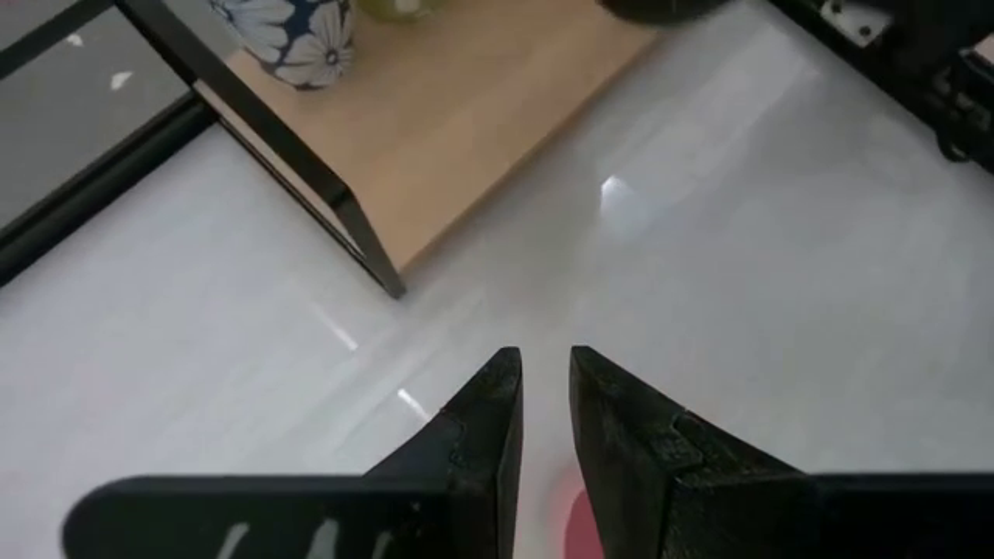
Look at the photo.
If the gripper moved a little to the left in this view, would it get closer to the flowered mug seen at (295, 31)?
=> yes
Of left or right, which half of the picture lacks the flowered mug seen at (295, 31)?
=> right
